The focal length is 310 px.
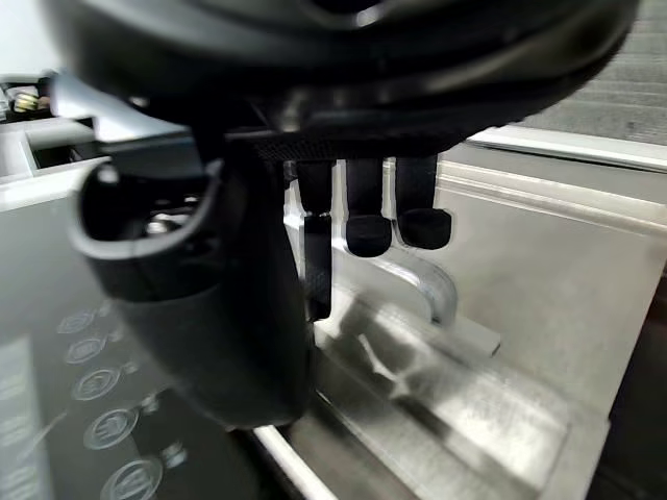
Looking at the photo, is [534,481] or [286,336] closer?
[286,336]

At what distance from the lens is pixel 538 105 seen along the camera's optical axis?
0.173ft

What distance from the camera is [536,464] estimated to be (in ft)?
0.342

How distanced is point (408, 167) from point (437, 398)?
0.300 feet

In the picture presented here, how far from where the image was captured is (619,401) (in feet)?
0.407

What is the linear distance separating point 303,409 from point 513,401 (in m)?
0.091

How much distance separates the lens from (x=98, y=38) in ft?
0.137

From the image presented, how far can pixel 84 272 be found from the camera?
19.3 centimetres

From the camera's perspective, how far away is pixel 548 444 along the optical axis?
10.9cm

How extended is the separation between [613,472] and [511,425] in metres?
0.034

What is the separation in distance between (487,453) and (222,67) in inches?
5.25

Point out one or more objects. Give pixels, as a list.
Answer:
- bar handle (417,286)

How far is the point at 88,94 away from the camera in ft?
0.154

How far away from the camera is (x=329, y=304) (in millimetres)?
126

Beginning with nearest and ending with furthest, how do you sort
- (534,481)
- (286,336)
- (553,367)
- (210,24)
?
(210,24) → (286,336) → (534,481) → (553,367)

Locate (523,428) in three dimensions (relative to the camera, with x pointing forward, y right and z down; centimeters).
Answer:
(11.4, 6.7, 6.4)

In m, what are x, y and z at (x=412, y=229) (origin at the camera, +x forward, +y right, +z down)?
(0.124, 0.029, -0.009)
